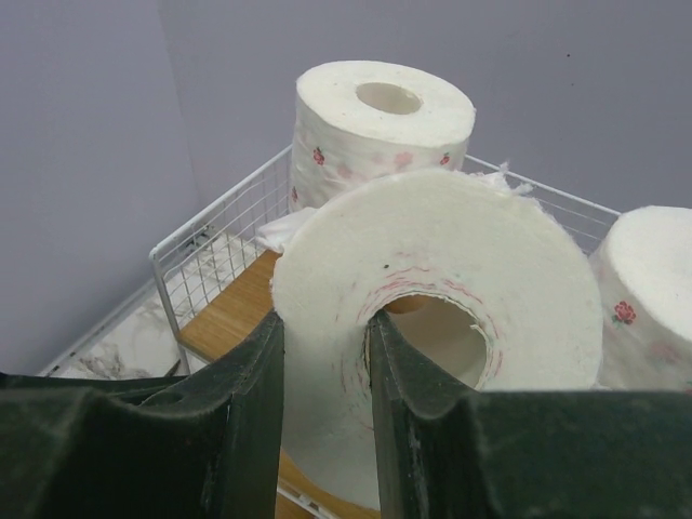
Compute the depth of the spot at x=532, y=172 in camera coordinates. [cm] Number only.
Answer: 53.0
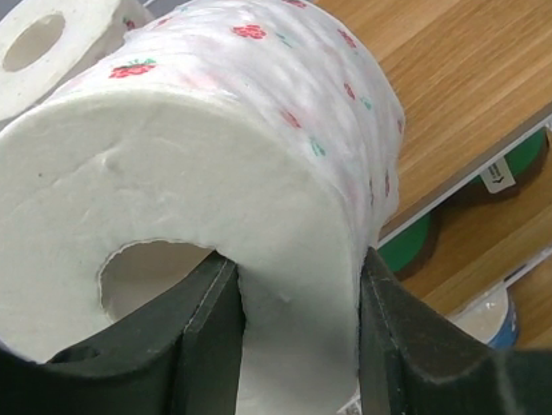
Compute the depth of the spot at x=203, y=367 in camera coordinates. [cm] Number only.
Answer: 9.3
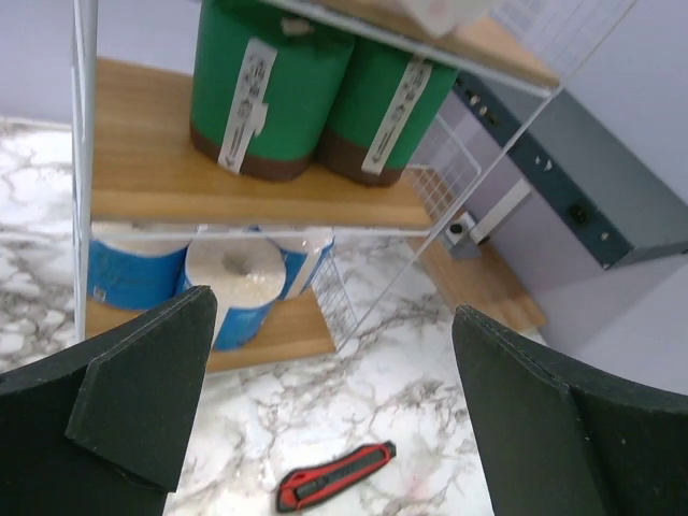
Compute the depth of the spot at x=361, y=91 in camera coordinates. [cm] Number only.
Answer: 34.1
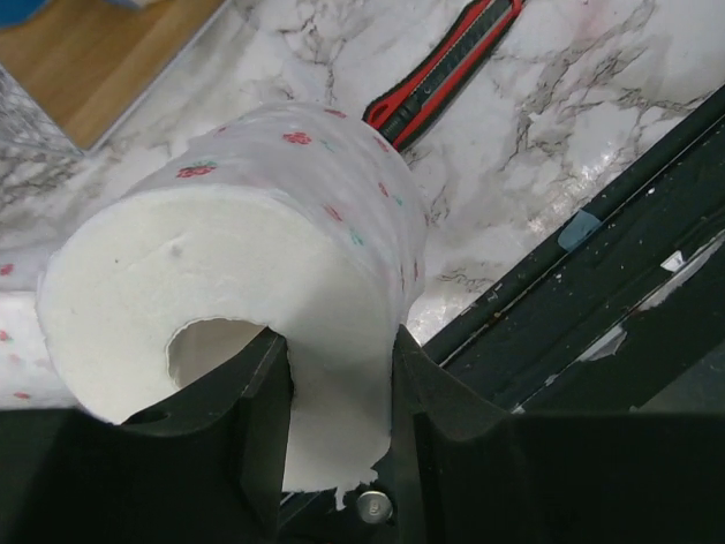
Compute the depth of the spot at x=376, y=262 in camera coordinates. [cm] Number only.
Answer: 11.8
